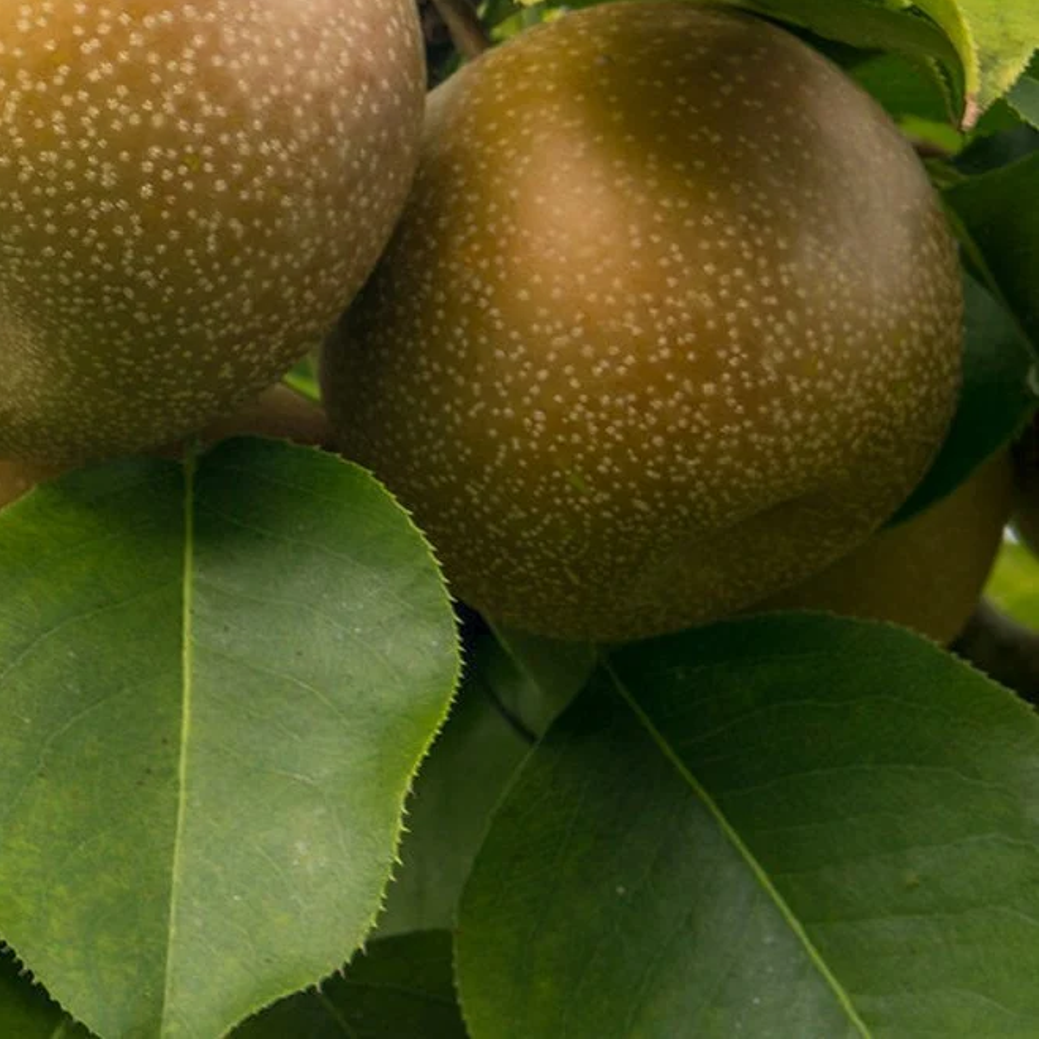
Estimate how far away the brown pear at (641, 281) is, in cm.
56.5
